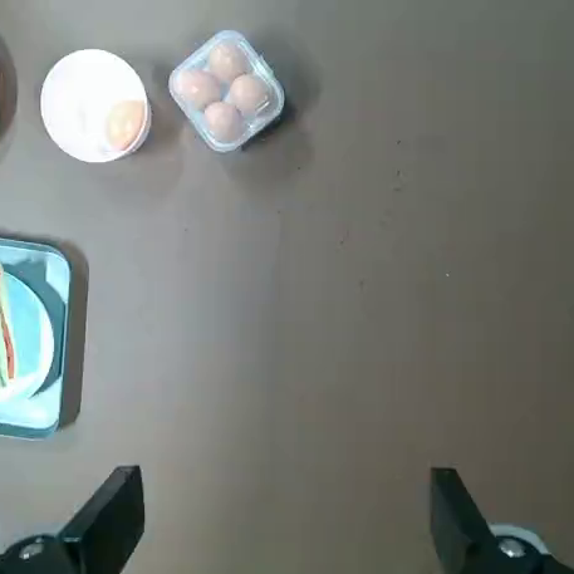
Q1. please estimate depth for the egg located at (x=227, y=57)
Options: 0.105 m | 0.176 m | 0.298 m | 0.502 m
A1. 0.502 m

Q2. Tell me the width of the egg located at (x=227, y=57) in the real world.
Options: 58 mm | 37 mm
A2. 37 mm

